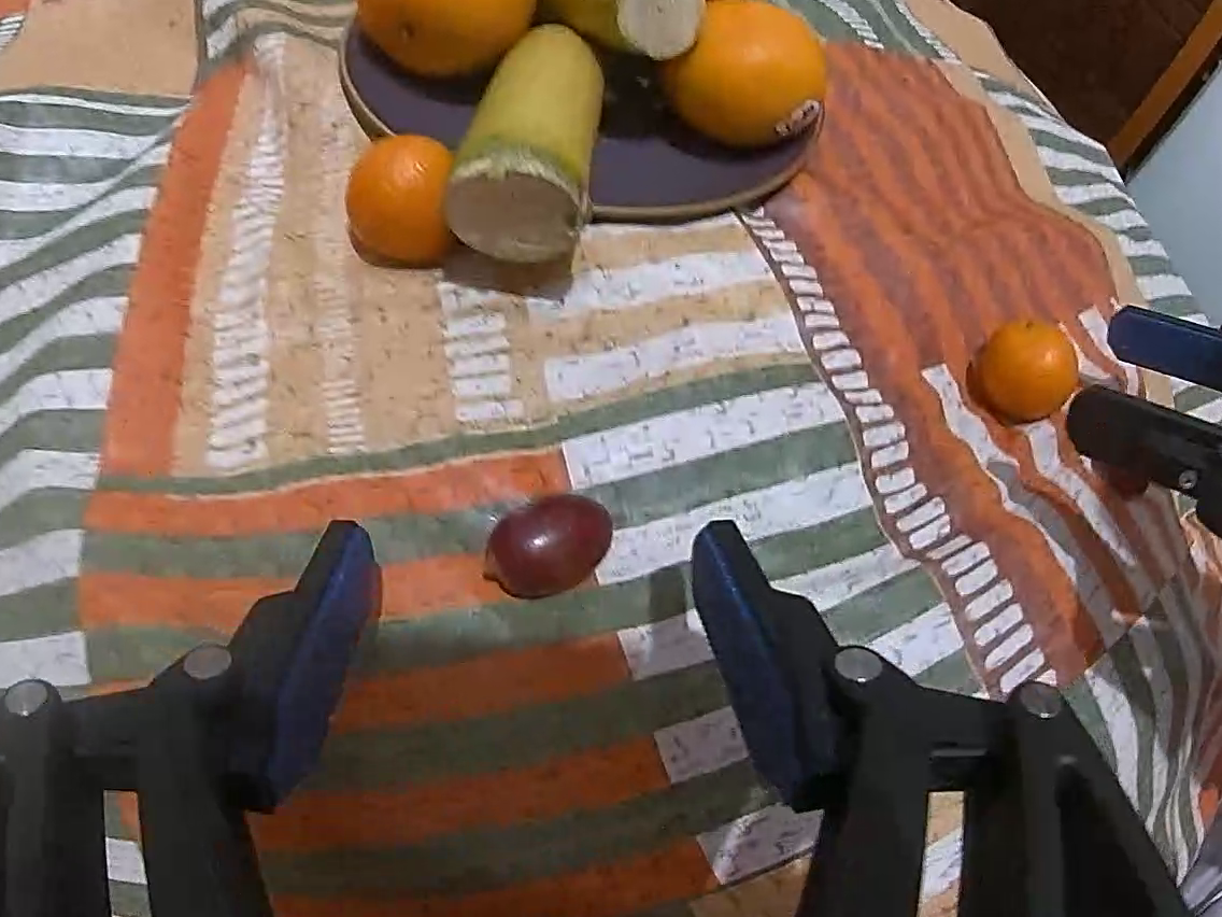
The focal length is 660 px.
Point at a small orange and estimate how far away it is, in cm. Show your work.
Pixel: (399, 178)
Opposite edges: (399, 136), (399, 262)
Size in the image = 262 - 136 = 126 px
Real size ≈ 3.5 cm
Depth = focal length × real size / size in the image = 660 × 3.5 / 126 = 18.3 cm
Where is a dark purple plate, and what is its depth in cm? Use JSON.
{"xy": [655, 168], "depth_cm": 21.7}
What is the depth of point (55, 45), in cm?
23.3
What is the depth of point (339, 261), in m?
0.188
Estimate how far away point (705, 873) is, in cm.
9.5
